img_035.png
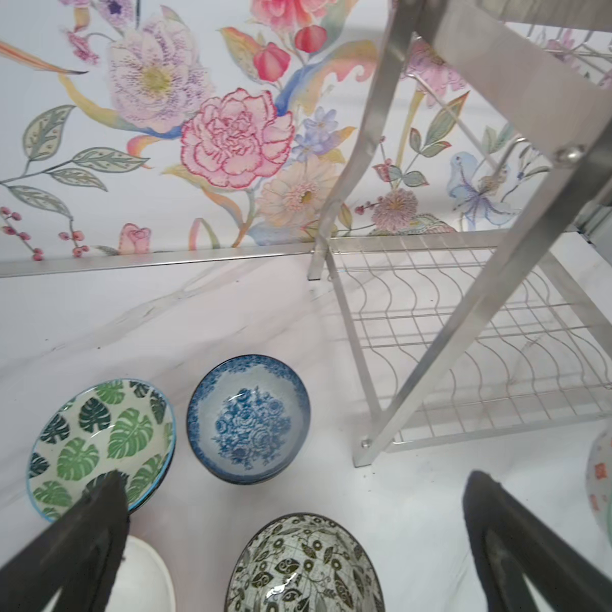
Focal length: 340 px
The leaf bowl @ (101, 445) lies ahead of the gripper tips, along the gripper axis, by 18.0 centimetres.
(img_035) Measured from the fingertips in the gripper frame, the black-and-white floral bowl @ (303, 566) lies 0.5 centimetres right, 24.1 centimetres down and 10.5 centimetres forward.
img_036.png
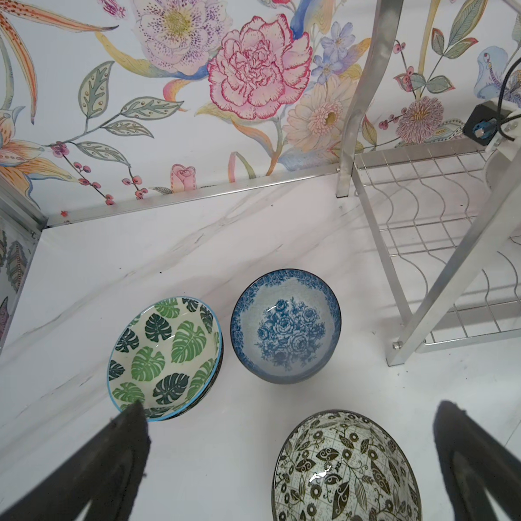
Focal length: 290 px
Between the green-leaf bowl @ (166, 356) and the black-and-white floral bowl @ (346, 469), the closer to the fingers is the black-and-white floral bowl.
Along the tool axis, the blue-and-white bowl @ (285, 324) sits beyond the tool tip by 21.6 centimetres.
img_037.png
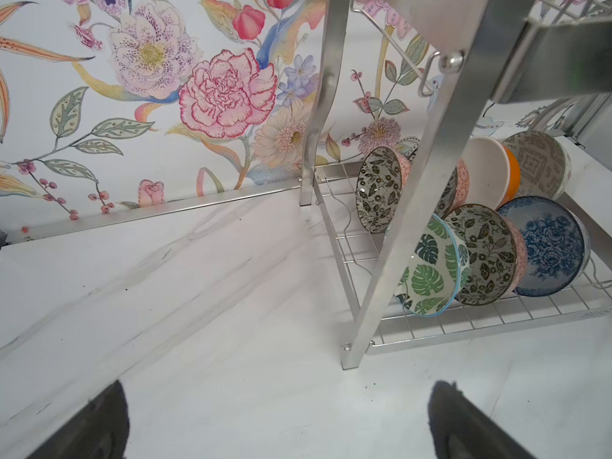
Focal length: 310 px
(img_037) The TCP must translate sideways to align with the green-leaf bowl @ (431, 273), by 18.6 centimetres right.
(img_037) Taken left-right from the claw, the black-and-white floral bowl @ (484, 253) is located 24.1 centimetres right.
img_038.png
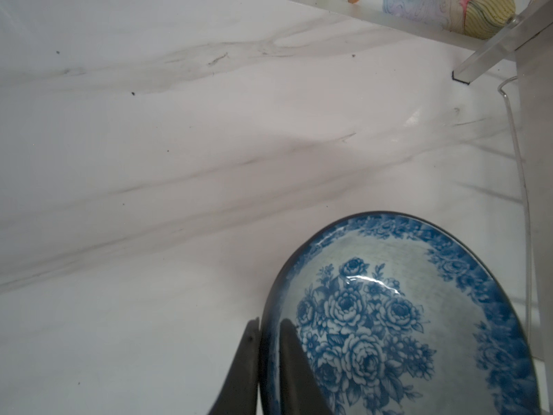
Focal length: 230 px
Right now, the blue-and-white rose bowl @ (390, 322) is 8.4 centimetres from the gripper tips.
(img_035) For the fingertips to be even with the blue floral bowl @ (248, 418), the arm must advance 21.3 centimetres.
